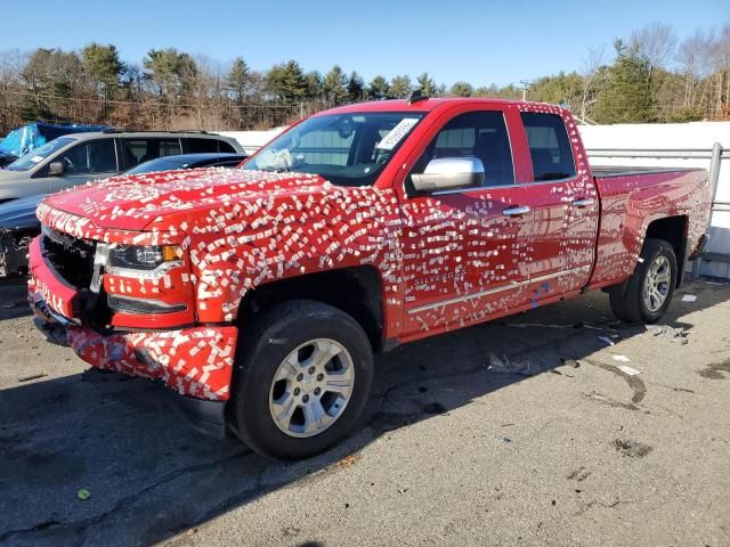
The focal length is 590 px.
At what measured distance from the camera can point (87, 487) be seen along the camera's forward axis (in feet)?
9.80

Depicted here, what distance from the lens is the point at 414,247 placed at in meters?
3.50

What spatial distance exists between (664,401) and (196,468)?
318cm

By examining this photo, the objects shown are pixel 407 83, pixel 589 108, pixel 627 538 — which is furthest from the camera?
pixel 407 83

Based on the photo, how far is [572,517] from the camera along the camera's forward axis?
9.22 ft

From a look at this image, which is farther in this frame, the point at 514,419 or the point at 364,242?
the point at 514,419

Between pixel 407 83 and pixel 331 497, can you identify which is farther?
pixel 407 83

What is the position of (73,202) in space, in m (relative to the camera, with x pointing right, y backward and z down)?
(-1.60, -3.25, -0.39)

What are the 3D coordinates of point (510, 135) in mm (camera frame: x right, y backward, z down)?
(1056, -4301, -1006)

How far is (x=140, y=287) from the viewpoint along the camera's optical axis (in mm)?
2744

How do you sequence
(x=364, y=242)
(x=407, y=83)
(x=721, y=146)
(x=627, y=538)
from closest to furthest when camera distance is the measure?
1. (x=627, y=538)
2. (x=364, y=242)
3. (x=721, y=146)
4. (x=407, y=83)

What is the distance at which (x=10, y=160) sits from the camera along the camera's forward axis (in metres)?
15.1

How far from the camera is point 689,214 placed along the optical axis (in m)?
6.03

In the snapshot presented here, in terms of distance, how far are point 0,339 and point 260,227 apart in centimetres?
361

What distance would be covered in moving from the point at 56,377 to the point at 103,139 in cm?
536

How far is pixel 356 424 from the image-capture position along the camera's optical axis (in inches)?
146

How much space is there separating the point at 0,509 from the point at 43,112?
4362 cm

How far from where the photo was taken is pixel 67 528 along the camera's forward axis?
2.68m

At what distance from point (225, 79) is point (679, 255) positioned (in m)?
51.7

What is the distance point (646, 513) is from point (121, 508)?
251cm

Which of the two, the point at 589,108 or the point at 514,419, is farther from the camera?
the point at 589,108

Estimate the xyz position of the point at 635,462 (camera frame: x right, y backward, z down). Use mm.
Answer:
(1523, -3330, 1061)

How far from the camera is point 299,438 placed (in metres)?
3.19
